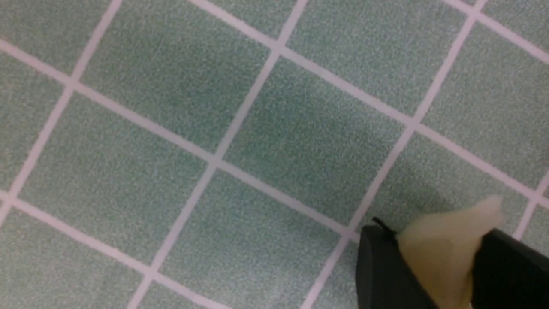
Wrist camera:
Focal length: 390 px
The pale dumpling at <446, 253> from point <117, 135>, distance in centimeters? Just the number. 10.5
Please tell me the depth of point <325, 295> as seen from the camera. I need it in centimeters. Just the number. 12.7
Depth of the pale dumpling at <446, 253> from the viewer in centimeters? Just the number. 11.6
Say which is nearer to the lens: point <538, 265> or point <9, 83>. point <538, 265>
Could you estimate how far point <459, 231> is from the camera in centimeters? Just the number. 11.7
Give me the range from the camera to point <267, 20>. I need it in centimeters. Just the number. 11.9
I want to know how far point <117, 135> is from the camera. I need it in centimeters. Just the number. 11.9
